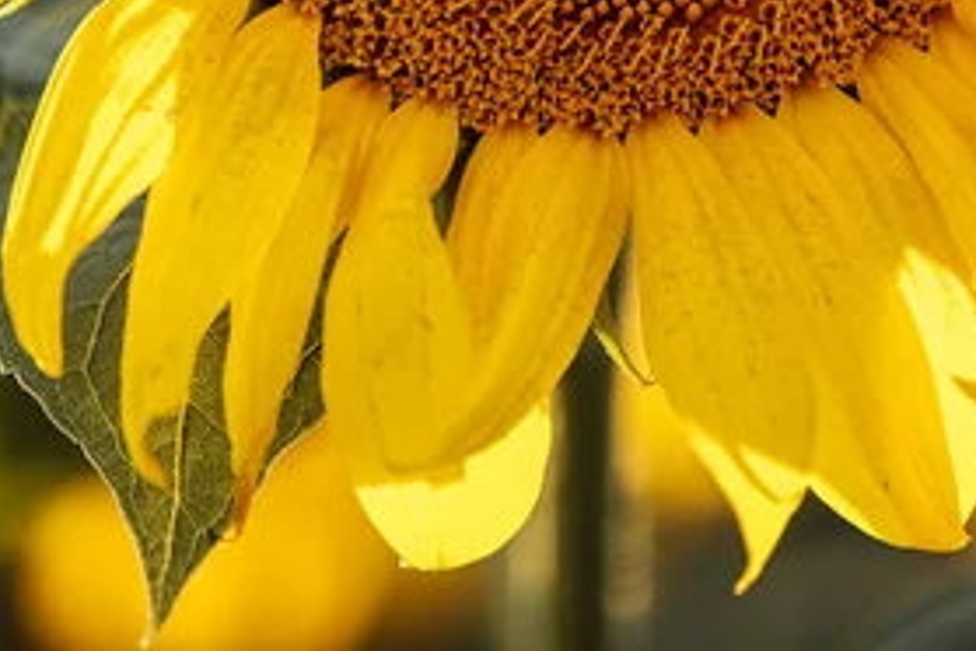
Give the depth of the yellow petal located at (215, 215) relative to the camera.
About 0.618 m
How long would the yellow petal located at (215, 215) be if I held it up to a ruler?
About 0.068 m
